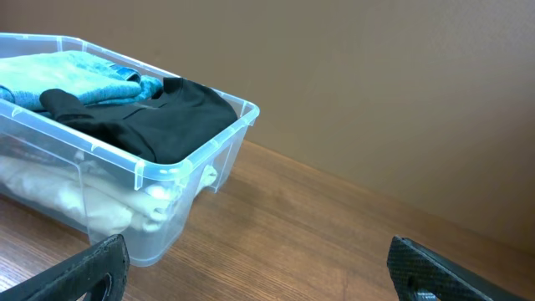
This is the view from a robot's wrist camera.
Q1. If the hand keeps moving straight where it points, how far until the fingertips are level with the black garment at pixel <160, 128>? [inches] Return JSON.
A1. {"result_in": 8.7}

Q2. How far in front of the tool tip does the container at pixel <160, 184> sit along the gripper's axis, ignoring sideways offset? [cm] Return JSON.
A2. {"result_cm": 12.3}

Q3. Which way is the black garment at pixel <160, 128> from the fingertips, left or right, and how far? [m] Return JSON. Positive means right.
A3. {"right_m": -0.121}

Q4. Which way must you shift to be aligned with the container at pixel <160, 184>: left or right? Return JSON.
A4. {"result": "left"}

